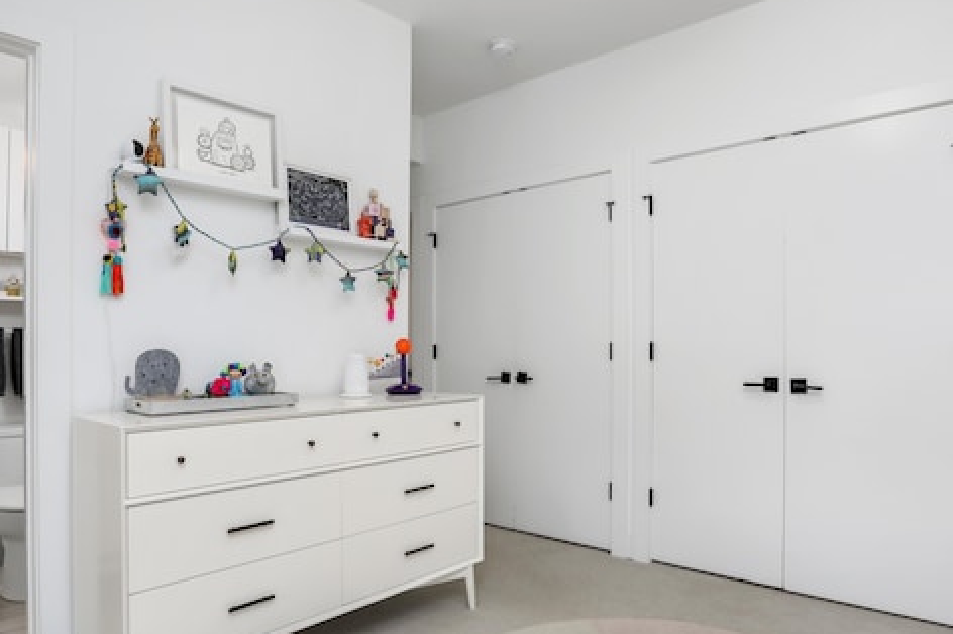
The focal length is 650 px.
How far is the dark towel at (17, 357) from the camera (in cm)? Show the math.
Endpoints: (16, 327), (16, 396)
Real size ≈ 34.3 cm
Apparent size = 396 - 327 = 69 px
Depth = focal length × real size / apparent size = 650 × 34.3 / 69 = 323.1 cm
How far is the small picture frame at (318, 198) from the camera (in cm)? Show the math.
Endpoints: (286, 198), (349, 198)
Real size ≈ 24.8 cm
Apparent size = 349 - 286 = 63 px
Depth = focal length × real size / apparent size = 650 × 24.8 / 63 = 255.9 cm
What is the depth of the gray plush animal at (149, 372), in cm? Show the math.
Endpoints: (126, 377), (180, 377)
Real size ≈ 17.1 cm
Apparent size = 180 - 126 = 54 px
Depth = focal length × real size / apparent size = 650 × 17.1 / 54 = 205.8 cm
